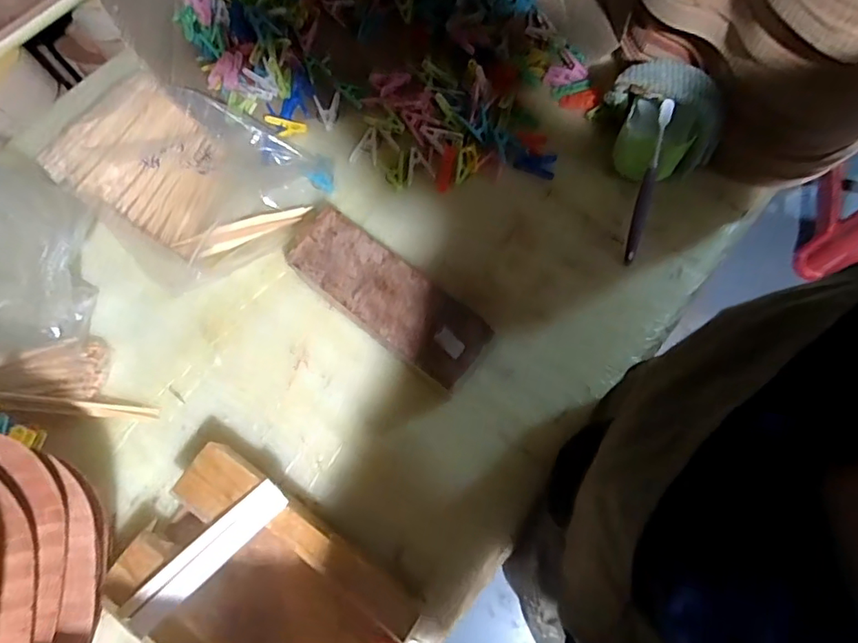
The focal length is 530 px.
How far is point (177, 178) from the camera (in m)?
0.624
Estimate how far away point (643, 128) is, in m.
0.588
